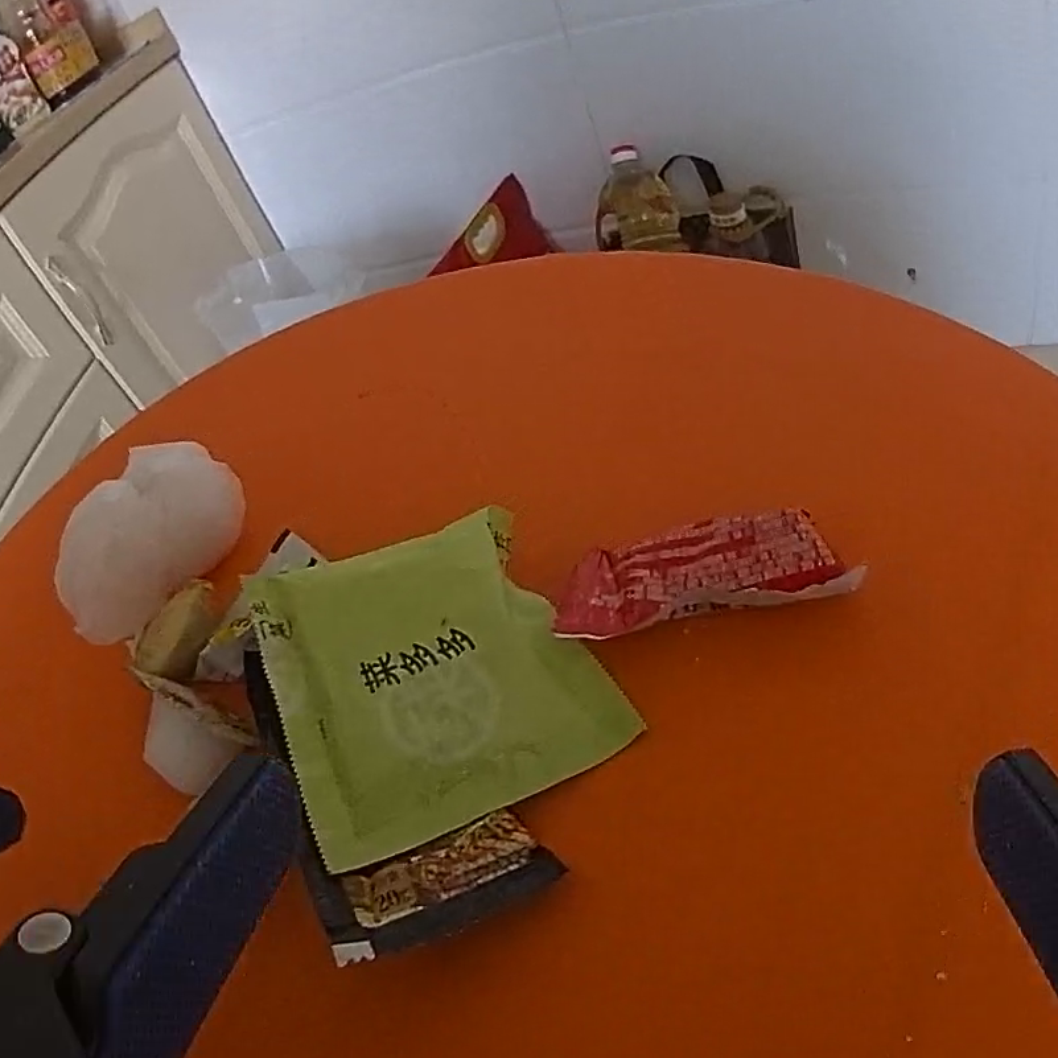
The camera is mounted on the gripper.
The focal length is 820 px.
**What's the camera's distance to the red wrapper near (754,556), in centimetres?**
20.2cm

